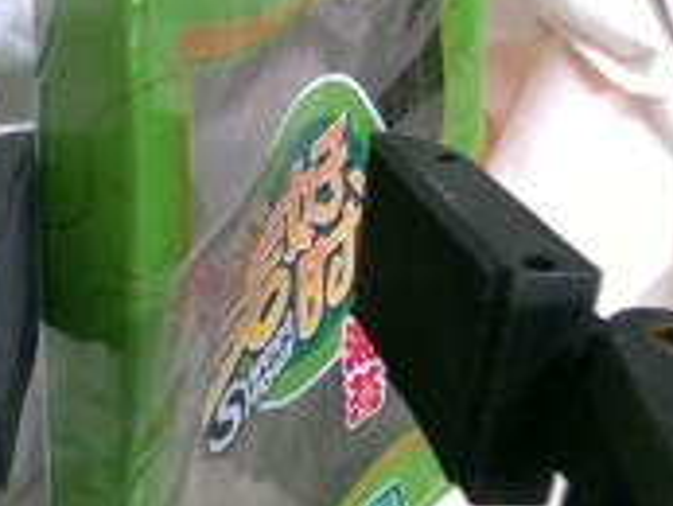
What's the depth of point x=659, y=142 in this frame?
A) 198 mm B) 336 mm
A)

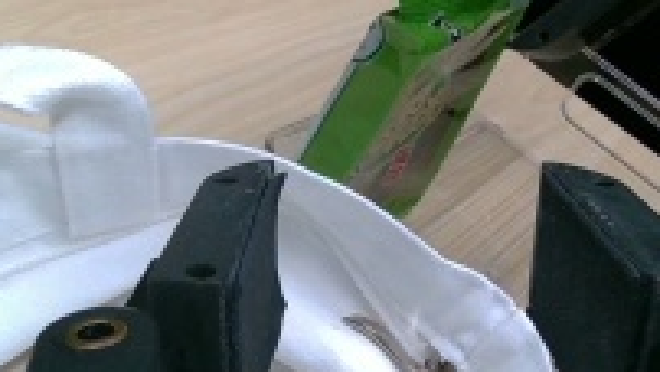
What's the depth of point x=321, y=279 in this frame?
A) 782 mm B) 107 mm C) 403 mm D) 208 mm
D)

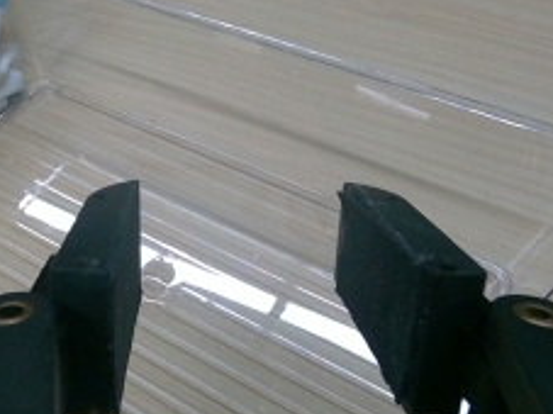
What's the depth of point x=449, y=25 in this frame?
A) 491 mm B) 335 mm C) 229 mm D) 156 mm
B)

